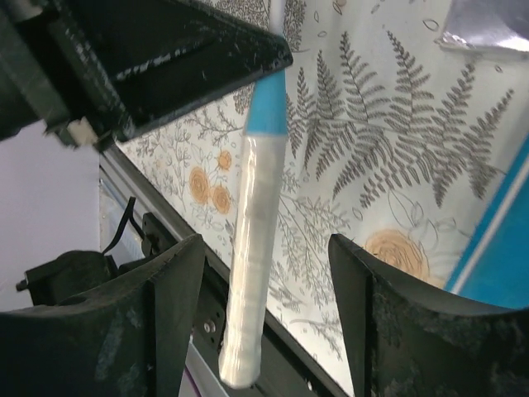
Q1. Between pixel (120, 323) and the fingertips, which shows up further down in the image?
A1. pixel (120, 323)

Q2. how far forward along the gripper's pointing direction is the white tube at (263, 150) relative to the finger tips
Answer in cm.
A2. 3.8 cm

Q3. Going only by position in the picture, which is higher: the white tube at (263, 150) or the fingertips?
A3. the white tube at (263, 150)

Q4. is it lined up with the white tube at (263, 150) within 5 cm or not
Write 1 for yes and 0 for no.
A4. 1

